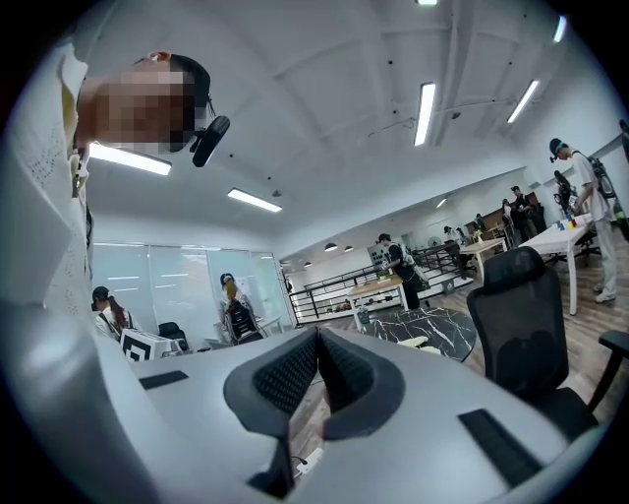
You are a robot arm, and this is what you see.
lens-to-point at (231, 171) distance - 2.73 m.
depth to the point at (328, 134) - 2.59 m.
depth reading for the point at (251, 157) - 2.59 m.
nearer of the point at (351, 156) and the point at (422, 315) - The point at (422, 315).
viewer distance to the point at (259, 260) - 4.10 m.
